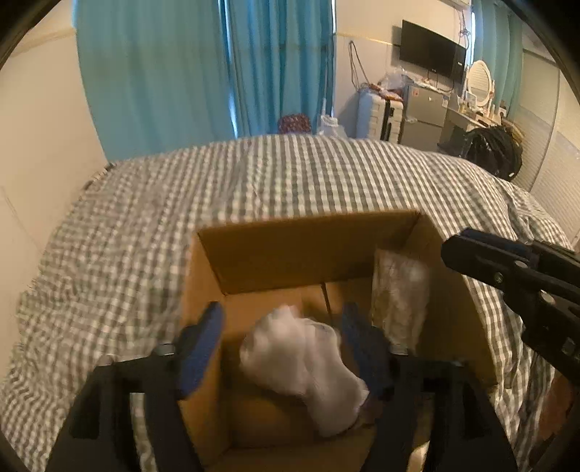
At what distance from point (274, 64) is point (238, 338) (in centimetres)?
209.8

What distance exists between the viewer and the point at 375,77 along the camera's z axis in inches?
54.20

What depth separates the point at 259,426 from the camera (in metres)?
0.15

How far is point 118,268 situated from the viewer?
10.36 inches

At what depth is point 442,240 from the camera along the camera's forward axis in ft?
0.53

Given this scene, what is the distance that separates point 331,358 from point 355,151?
1.291 ft

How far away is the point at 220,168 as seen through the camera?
40.9cm

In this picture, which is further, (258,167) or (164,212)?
(258,167)

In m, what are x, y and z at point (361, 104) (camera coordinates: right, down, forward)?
(0.666, -1.194, 1.484)

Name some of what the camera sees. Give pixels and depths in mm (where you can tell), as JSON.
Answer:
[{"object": "crinkled silvery sheet", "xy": [398, 294]}, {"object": "open cardboard box", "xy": [308, 254], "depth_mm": 207}]

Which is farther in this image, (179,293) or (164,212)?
(164,212)

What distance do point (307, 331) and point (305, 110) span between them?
7.086 ft

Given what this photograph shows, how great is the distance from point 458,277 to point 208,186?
0.39 metres

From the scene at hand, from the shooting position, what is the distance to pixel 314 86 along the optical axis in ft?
5.29

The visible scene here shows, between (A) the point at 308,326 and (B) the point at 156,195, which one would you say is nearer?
(A) the point at 308,326

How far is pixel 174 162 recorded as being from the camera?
44.4cm

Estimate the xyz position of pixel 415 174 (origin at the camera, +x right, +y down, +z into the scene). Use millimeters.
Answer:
(268, -148, 369)

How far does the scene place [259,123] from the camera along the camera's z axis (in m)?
1.88
